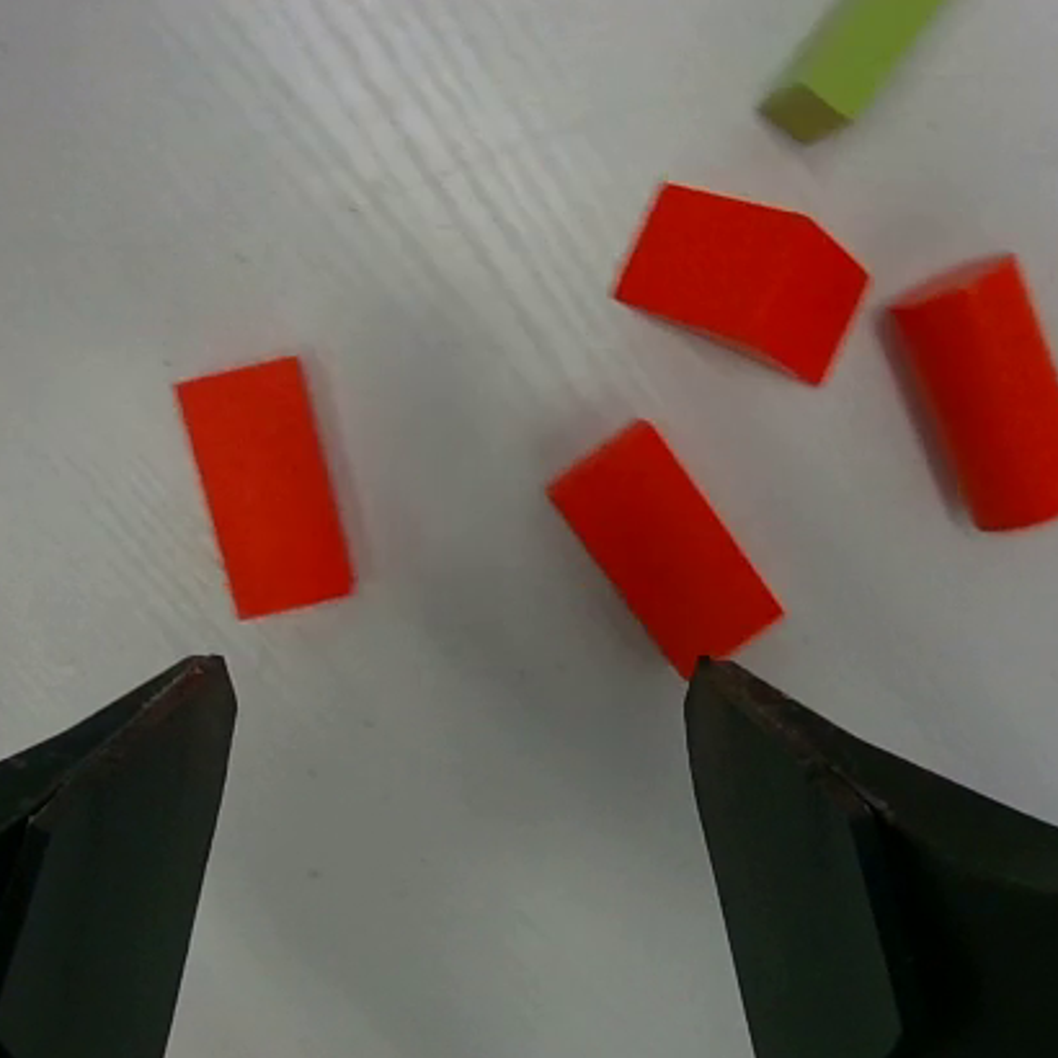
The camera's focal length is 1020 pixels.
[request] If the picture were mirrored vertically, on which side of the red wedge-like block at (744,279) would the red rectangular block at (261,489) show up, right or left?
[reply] left
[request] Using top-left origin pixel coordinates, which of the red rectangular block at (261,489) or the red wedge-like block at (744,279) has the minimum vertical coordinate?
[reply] the red wedge-like block
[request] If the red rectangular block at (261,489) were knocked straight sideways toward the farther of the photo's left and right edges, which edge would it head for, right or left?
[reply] right
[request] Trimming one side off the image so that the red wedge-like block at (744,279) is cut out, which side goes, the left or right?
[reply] right
